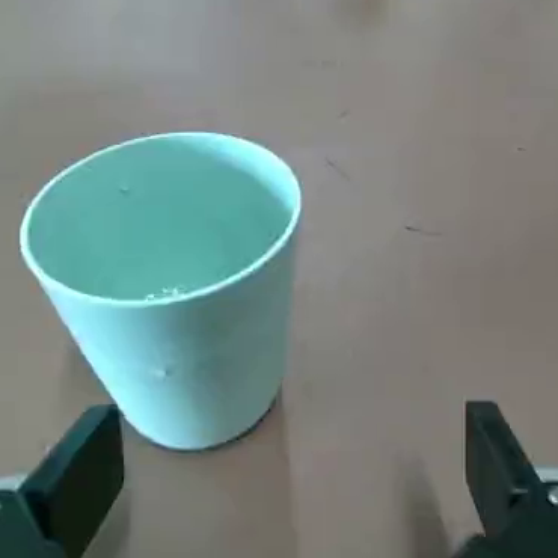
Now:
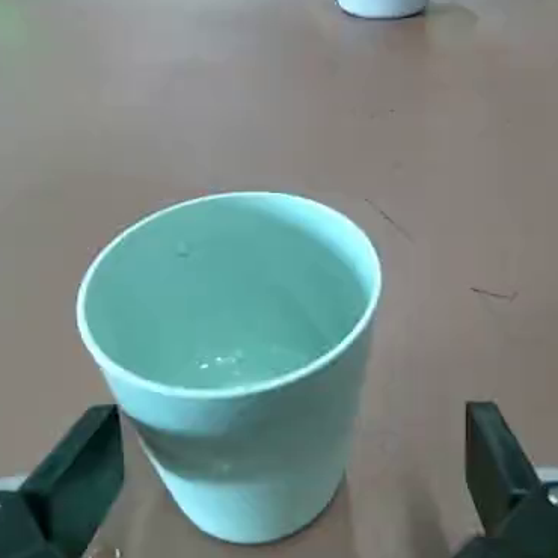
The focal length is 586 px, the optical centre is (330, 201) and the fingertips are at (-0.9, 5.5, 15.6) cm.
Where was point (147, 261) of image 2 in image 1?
[88, 197]
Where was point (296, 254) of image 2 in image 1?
[230, 188]
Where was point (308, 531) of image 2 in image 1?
[244, 439]
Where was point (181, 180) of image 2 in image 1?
[133, 121]
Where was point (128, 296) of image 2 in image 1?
[71, 228]
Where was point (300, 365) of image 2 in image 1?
[226, 277]
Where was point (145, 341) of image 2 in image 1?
[89, 270]
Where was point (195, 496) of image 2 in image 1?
[133, 402]
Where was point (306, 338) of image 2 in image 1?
[239, 261]
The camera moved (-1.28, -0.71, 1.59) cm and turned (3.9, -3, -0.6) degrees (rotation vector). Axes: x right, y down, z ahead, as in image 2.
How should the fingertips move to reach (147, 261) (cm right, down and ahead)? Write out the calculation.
Same point in image 1: (88, 197)
Lens distortion: small
Without the rotation = (88, 197) rotated by (-3.9, 3, 0.6) degrees = (123, 234)
Parallax in y = 234 − 261 = -27 px
Pixels from centre = 234 − 201 = 33 px
Depth = (focal length × move down − pixels from centre × move ahead) ÷ parallax = (586 × (-0.71) − 33 × 1.59) ÷ (-27) = (-416.06 − 52.47) ÷ (-27) = -468.53 ÷ (-27) = 17.4 cm
Right of the camera = (x − centre x) × depth ÷ focal length = (147 − 330) × 17.4 ÷ 586 = -5.4 cm
Down from the camera = (y − centre y) × depth ÷ focal length = (261 − 201) × 17.4 ÷ 586 = 1.8 cm
Offset = (right, down, depth) − fingertips = (-5.4, 1.8, 17.4) − (-0.9, 5.5, 15.6) = (-4.5, -3.7, 1.8) cm
If I closed now, would that point be between the fingertips? no
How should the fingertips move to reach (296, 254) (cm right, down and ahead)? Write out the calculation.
Same point in image 1: (230, 188)
Lens distortion: small
Without the rotation = (230, 188) rotated by (-3.9, 3, 0.6) degrees = (261, 227)
Parallax in x = 261 − 296 = -35 px
Pixels from centre = 261 − 330 = -69 px
Depth = (focal length × move right − pixels from centre × move ahead) ÷ parallax = (586 × (-1.28) − (-69) × 1.59) ÷ (-35) = (-750.08 − (-109.71)) ÷ (-35) = -640.37 ÷ (-35) = 18.3 cm
Right of the camera = (x − centre x) × depth ÷ focal length = (296 − 330) × 18.3 ÷ 586 = -1.1 cm
Down from the camera = (y − centre y) × depth ÷ focal length = (254 − 201) × 18.3 ÷ 586 = 1.7 cm
Offset = (right, down, depth) − fingertips = (-1.1, 1.7, 18.3) − (-0.9, 5.5, 15.6) = (-0.2, -3.8, 2.7) cm
If I closed now, would that point be between the fingertips? no
